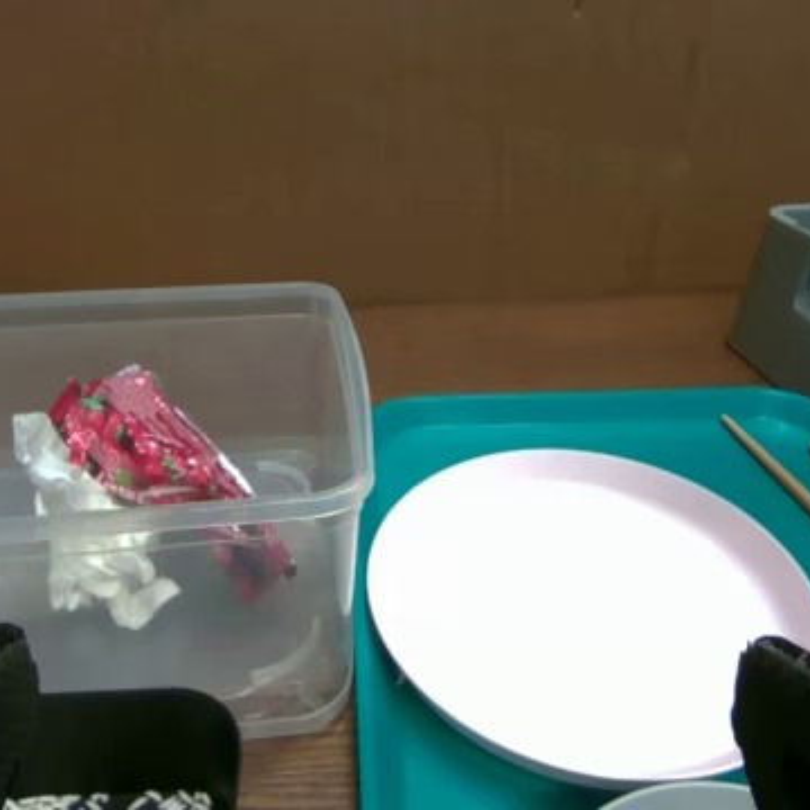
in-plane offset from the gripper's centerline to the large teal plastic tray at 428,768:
0.6 inches to the right; 6.1 inches down.
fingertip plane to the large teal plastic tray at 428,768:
4.1 inches.
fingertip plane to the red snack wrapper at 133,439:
8.0 inches.
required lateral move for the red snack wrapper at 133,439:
Left.
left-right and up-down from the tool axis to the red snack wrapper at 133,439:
4.3 inches to the left; 3.1 inches down.
